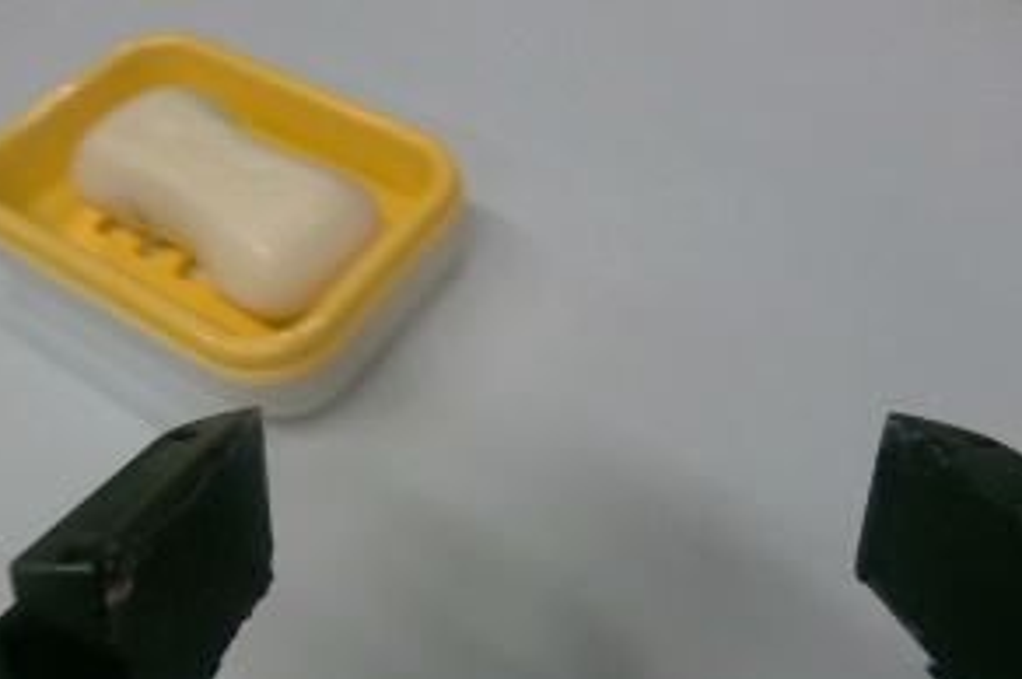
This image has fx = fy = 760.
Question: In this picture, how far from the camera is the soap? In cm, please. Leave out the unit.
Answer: 20.4

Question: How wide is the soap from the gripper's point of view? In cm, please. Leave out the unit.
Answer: 3.8

